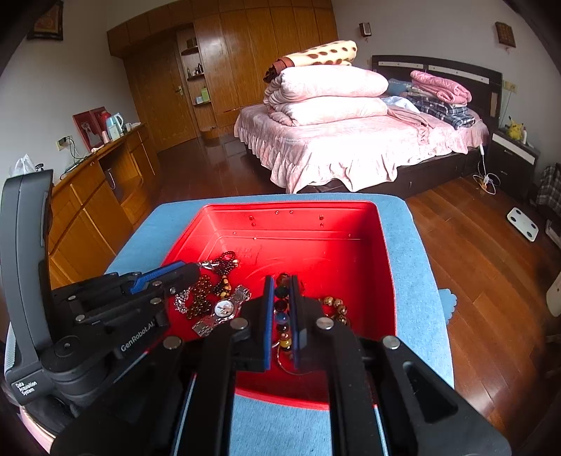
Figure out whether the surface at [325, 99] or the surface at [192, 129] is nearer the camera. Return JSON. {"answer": "surface at [325, 99]"}
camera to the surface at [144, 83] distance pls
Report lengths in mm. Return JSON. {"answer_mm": 2456}
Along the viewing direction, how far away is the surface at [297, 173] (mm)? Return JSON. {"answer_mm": 890}
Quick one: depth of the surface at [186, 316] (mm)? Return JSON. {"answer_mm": 241}
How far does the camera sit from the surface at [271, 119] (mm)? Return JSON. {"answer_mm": 1210}
